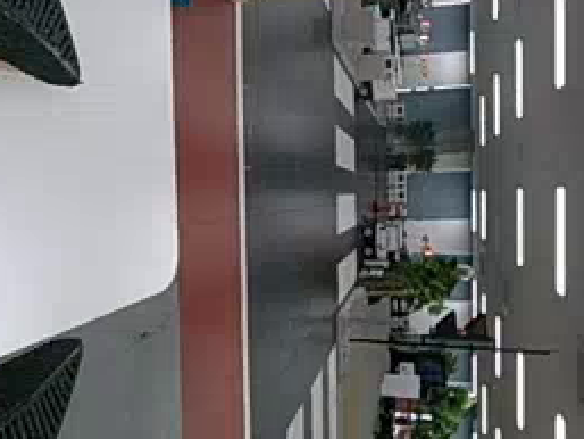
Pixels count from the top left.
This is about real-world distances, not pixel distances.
The point at 391,433 and the point at 42,158 are 12.13 m apart.
For the point at 391,433 versus the point at 396,224, the deeper object is the point at 391,433.
Measured from the camera, the point at 42,158 is 0.36 m away.
Comparing the point at 85,73 and the point at 314,235, the more distant object is the point at 314,235.
In this image, the depth of the point at 448,21 is roughly 10.45 m.
